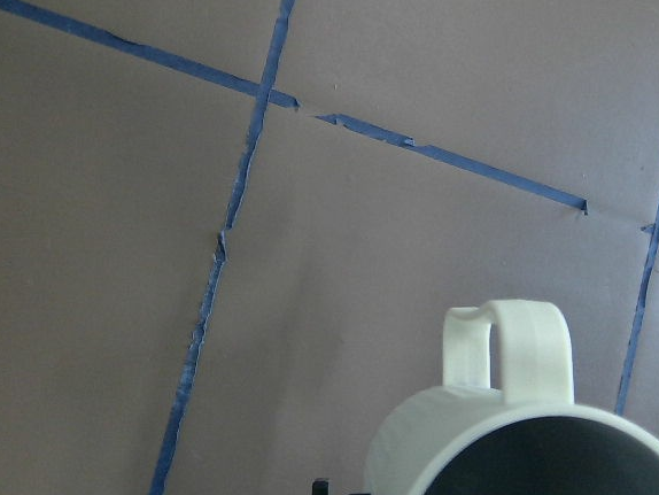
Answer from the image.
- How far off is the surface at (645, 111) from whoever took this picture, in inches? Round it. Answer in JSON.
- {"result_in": 20}
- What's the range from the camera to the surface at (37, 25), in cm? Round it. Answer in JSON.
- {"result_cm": 35}
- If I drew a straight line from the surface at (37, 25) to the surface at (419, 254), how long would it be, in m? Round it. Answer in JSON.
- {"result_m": 0.32}
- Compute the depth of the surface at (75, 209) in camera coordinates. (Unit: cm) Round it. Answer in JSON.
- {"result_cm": 36}
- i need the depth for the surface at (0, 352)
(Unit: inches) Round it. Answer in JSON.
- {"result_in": 14}
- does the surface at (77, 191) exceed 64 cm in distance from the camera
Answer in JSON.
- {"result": false}
